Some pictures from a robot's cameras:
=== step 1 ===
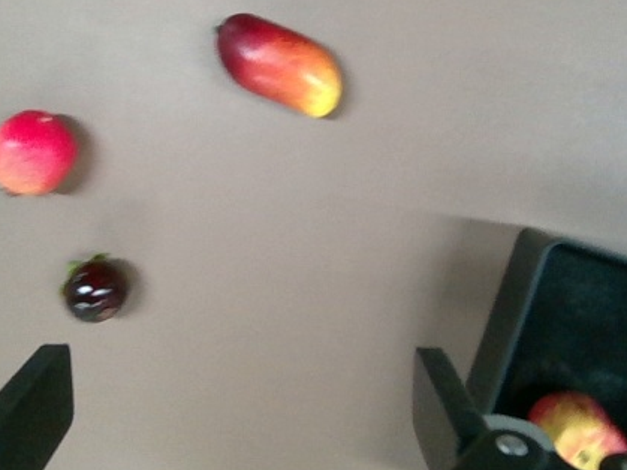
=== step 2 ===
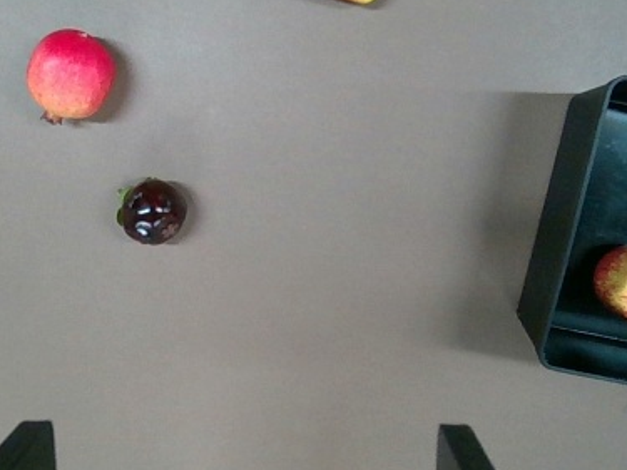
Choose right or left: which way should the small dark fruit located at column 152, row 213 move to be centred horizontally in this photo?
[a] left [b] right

[b]

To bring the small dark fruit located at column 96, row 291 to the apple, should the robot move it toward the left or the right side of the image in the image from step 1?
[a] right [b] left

[a]

